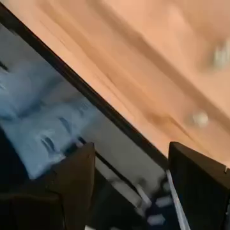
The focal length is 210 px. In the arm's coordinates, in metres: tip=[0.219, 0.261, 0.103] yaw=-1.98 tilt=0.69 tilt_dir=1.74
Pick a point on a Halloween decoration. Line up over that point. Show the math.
Halloween decoration: at (224, 52)
Spot straight below the gripper: (198, 70)
Offset right in the picture ≈ 0.015 m
Offset up in the picture ≈ 0.021 m
Picture right, in the arm's axes = (cos(yaw), sin(yaw)) = (cos(-1.98), sin(-1.98)) = (-0.398, -0.917)
Picture up, in the arm's axes = (-sin(yaw), cos(yaw)) = (0.917, -0.398)
Move = offset right × picture right + offset up × picture up = 0.015 × (-0.398, -0.917) + 0.021 × (0.917, -0.398) = (0.013, -0.022) m
New position = tip + move = (0.219, 0.261) + (0.013, -0.022) = (0.232, 0.239) m
Length of the move = √(0.013² + (-0.022)²) = 0.026 m
Lined up before moving (within 0.02 m)? 0.026 ≥ 0.02, so no
